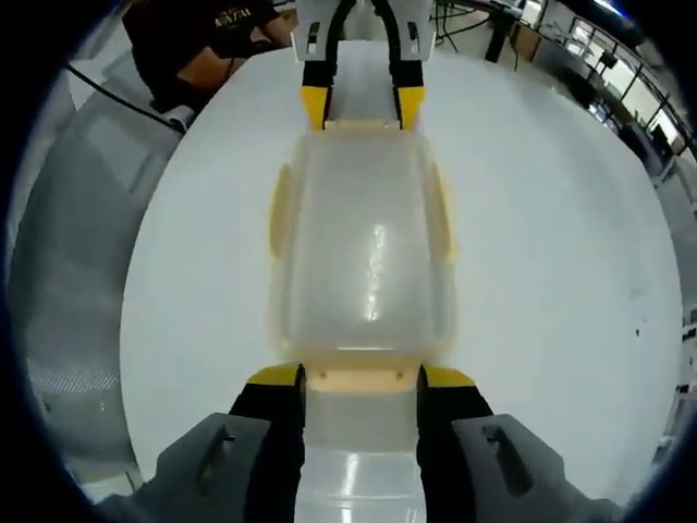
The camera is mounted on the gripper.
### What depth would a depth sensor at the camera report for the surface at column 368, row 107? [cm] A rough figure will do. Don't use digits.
nineteen centimetres

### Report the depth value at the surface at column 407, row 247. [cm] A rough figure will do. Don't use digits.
fourteen centimetres

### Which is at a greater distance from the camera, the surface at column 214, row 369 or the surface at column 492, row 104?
the surface at column 492, row 104

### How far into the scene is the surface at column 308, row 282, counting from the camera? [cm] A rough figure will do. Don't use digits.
fourteen centimetres

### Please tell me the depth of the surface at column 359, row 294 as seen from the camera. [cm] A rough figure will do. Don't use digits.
thirteen centimetres

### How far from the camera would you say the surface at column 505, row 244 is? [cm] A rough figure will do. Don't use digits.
fourteen centimetres

